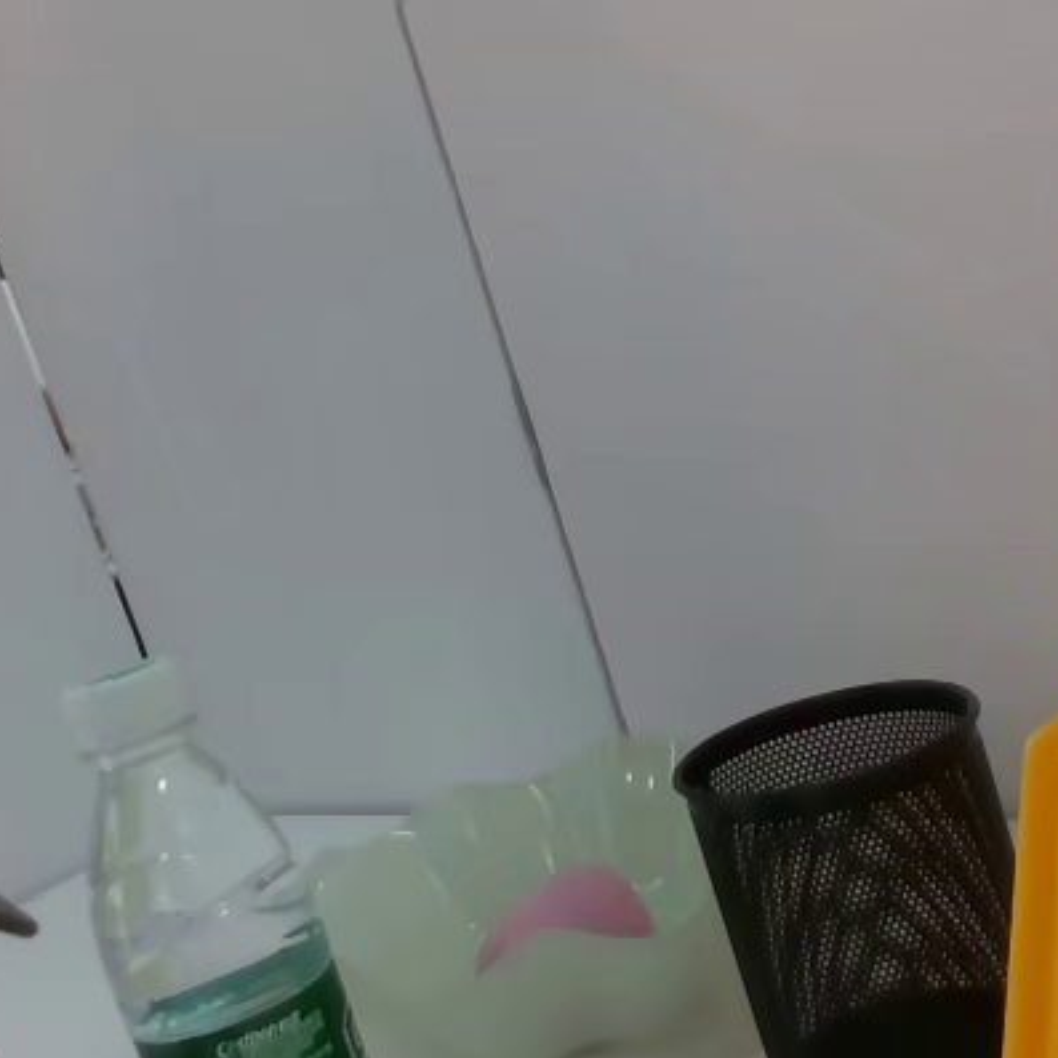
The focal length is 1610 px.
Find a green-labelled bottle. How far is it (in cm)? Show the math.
Pixel: (227, 1014)
Endpoints: (124, 1015), (325, 938)
Span in the image = sqrt((325 - 124)^2 + (1015 - 938)^2) = 215 px
True span ≈ 5.7 cm
Distance = focal length * true span / span in the image = 1610 * 5.7 / 215 = 42.7 cm
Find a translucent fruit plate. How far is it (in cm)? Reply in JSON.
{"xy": [403, 934], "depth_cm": 62.9}
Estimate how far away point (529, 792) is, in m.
0.678
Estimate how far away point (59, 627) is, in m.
1.014
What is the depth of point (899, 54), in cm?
54.4
